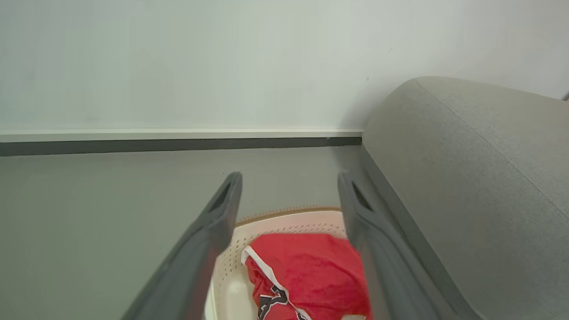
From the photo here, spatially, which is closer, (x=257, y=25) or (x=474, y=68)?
(x=257, y=25)

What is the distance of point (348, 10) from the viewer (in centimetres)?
54.3

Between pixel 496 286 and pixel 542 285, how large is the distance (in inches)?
2.52

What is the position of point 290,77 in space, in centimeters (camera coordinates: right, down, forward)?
(1.6, -20.7, 61.0)

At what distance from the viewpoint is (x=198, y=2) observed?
1.468 feet

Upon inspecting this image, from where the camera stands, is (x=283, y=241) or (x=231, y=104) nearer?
(x=283, y=241)

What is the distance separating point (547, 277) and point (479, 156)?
0.720 feet

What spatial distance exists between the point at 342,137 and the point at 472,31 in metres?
0.477

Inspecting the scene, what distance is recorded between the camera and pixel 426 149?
1.690ft

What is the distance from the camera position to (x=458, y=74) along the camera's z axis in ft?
2.580

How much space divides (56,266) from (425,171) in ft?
2.398

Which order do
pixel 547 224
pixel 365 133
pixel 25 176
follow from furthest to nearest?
1. pixel 365 133
2. pixel 25 176
3. pixel 547 224

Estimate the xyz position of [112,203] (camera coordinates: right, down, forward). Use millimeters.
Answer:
(-364, 91, 497)

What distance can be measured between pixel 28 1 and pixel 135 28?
0.516 ft

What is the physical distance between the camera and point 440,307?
0.178 ft

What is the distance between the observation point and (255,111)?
64.5 centimetres

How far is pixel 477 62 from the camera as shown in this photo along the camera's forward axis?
77.6 centimetres

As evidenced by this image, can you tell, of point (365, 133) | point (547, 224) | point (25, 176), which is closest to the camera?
point (547, 224)

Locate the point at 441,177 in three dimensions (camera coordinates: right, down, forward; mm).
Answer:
(323, 35, 483)

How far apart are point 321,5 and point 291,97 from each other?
0.218 meters

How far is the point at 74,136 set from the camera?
0.521 metres

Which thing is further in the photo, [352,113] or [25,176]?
[352,113]

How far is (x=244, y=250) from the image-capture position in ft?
1.351
